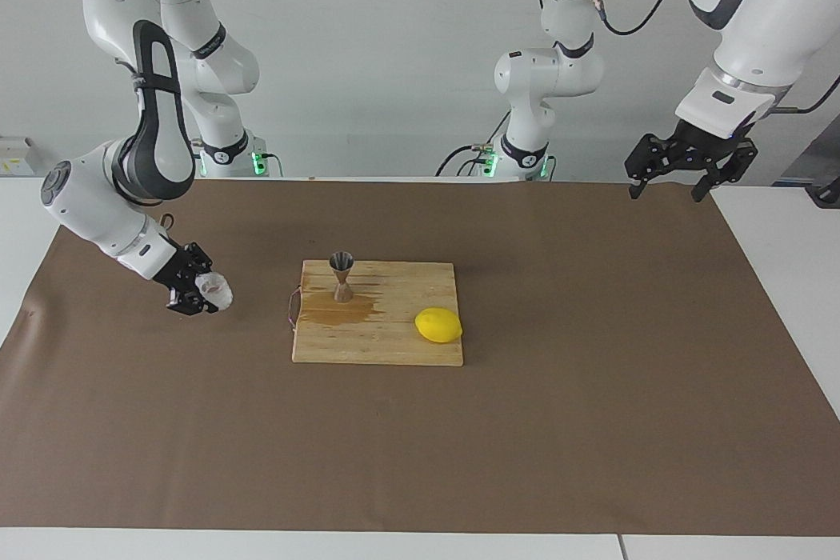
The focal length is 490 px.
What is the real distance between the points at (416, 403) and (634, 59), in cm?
148.2
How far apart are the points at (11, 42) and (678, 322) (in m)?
2.060
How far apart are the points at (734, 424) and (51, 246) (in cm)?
143.8
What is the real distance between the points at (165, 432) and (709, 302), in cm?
112.4
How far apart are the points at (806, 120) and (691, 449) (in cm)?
176.2
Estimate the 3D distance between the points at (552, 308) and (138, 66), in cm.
87.1
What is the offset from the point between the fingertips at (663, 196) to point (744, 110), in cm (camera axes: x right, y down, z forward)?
-3.3, -6.3, -19.8
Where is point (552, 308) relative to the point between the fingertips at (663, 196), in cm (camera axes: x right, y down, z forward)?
-5.2, 18.9, 29.8
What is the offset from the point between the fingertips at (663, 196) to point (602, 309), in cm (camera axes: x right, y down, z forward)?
5.2, 19.0, 29.8
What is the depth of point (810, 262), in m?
1.121
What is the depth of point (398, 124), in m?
1.864
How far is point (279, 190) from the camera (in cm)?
123.8
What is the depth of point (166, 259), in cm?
75.3
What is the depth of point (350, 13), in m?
1.533
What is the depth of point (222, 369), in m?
0.944
